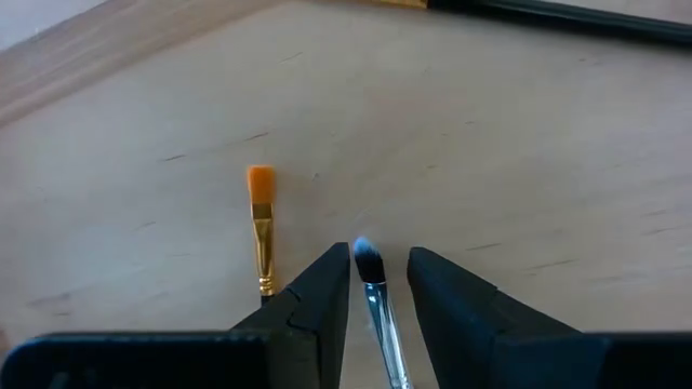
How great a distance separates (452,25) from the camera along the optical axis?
3.80 inches

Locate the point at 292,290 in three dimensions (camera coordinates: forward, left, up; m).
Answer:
(0.074, 0.012, -0.020)

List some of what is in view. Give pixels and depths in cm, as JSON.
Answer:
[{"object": "pale-tipped brush", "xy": [372, 286], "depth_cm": 11.0}, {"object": "orange-tipped brush", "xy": [261, 220], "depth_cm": 11.2}]

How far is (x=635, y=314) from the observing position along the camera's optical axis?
0.102 meters

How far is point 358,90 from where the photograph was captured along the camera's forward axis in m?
0.103

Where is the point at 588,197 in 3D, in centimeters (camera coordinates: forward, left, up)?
(9.9, -6.8, 0.0)

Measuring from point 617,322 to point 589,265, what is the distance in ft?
0.065

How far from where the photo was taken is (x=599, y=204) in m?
0.099

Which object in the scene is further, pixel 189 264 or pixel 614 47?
pixel 189 264

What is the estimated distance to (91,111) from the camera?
0.383 ft

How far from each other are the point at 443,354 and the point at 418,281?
21mm

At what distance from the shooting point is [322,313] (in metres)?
0.064

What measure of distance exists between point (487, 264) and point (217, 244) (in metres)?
0.087

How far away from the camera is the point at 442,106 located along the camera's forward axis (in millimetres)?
101

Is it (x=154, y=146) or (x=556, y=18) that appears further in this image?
(x=154, y=146)

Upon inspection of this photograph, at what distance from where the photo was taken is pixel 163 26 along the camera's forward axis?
0.357 ft

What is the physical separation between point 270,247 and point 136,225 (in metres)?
0.049
